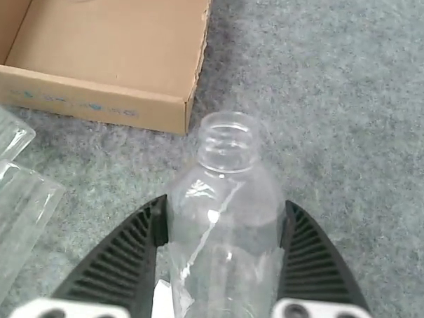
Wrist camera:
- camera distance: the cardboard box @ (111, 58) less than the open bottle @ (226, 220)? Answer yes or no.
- no
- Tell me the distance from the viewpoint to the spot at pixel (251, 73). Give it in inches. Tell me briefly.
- 10.5 inches from the camera.
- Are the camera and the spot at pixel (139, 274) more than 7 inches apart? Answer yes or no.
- no
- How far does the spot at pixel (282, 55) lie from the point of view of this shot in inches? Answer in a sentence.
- I'd say 10.8 inches.
